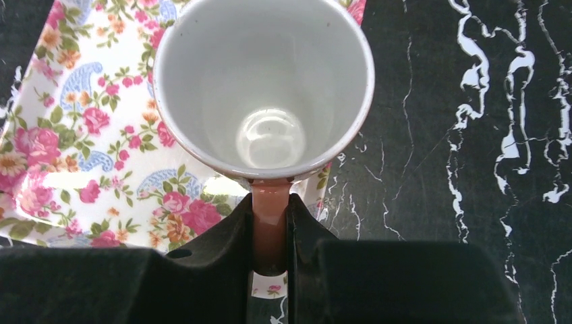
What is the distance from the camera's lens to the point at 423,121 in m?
0.224

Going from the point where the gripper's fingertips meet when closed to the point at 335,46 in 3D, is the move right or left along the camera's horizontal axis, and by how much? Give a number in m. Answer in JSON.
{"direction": "right", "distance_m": 0.028}

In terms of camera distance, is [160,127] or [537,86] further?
[537,86]

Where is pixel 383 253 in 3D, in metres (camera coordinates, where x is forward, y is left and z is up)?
(0.033, -0.011, -0.010)

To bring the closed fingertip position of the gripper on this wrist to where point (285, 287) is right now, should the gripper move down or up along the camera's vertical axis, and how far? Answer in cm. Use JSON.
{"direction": "down", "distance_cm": 6.1}

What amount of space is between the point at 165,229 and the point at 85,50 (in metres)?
0.145

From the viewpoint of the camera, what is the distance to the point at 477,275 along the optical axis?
0.031 metres

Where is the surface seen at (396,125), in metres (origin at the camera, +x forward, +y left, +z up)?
(0.222, -0.084, 0.030)

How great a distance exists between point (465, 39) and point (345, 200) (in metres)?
0.167

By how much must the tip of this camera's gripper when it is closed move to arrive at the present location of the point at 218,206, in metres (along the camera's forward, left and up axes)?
(0.053, 0.039, -0.011)

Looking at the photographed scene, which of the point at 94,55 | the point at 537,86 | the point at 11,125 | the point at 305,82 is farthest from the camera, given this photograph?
the point at 537,86

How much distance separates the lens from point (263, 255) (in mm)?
122

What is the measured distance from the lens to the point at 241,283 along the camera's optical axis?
7.9cm

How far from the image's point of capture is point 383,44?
231 mm

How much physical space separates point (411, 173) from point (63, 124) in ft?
0.830

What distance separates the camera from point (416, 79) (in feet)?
0.750

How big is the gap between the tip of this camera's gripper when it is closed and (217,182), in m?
0.068

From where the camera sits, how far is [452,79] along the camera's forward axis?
230mm

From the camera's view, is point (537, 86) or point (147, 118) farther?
point (537, 86)

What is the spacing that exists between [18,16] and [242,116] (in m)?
0.204

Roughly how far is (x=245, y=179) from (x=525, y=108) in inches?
9.73

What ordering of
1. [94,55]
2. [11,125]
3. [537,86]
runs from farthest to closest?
[537,86], [94,55], [11,125]

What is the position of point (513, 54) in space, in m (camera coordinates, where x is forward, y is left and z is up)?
(0.237, -0.186, 0.091)

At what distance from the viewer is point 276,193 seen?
12.0 centimetres

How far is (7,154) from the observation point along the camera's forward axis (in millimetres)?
189

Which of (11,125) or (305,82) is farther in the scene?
(11,125)
